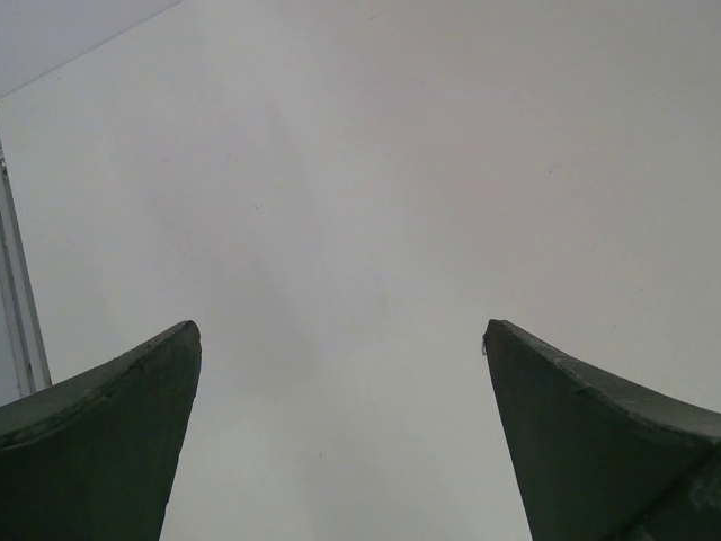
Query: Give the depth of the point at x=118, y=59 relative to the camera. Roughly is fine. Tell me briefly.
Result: It's roughly 22 inches from the lens.
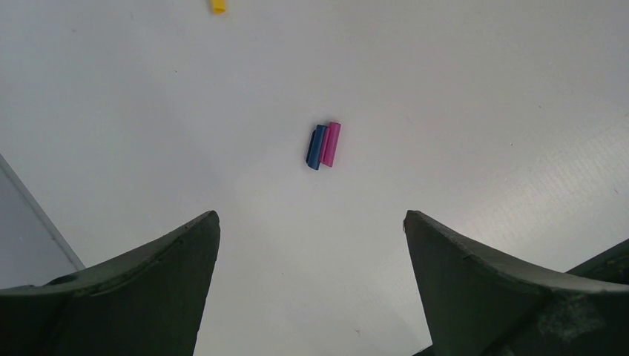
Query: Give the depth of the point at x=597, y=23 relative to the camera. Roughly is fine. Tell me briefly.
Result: It's roughly 10 inches from the lens.
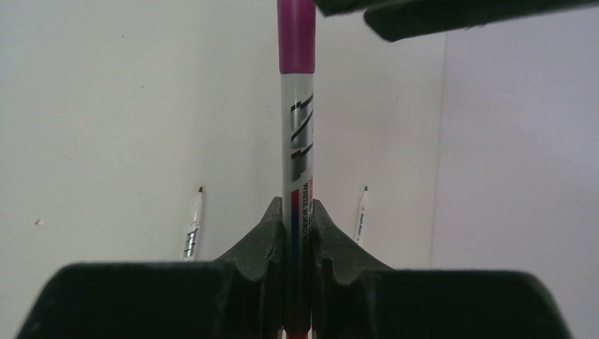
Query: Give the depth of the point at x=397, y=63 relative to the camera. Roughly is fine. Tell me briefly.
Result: It's roughly 19 inches from the lens.
